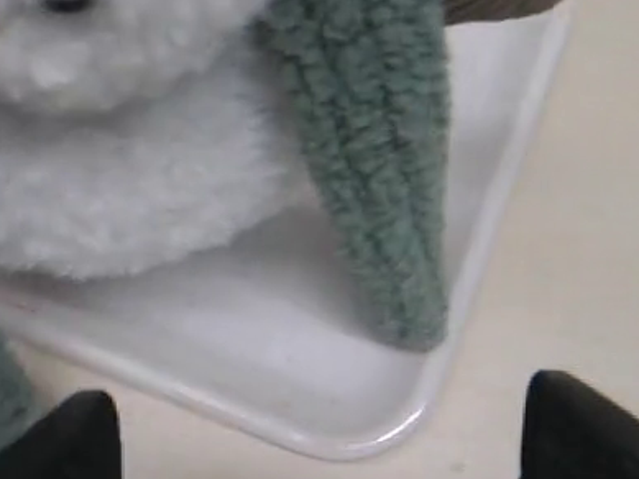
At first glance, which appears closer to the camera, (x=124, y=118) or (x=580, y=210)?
(x=124, y=118)

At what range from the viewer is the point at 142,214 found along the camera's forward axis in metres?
0.19

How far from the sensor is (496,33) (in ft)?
1.00

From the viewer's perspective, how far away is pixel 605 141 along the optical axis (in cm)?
29.7

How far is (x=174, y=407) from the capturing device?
25.4cm

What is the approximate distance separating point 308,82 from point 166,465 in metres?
0.14

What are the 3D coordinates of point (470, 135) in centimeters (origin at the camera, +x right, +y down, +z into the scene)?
(5.4, -3.7, 29.2)

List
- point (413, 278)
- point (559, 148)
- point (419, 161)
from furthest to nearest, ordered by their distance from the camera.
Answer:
point (559, 148) > point (413, 278) > point (419, 161)

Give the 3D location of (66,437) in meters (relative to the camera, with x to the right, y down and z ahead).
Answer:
(-0.031, 0.024, 0.097)

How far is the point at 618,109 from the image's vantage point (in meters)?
0.30

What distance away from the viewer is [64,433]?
0.10m

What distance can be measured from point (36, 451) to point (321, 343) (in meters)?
0.18

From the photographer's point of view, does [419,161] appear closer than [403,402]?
Yes

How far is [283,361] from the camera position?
0.860 ft

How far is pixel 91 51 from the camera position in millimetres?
145

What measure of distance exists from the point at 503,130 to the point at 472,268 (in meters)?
0.05

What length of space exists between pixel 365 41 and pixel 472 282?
0.425 feet

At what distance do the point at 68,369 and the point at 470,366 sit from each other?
130mm

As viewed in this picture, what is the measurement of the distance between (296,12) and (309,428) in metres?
0.14

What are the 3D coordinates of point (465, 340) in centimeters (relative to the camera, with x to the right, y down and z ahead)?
(4.8, 3.4, 27.1)

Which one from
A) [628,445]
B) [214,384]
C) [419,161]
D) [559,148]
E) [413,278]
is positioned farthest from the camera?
[559,148]

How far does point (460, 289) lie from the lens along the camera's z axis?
10.85 inches

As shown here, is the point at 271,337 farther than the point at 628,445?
Yes
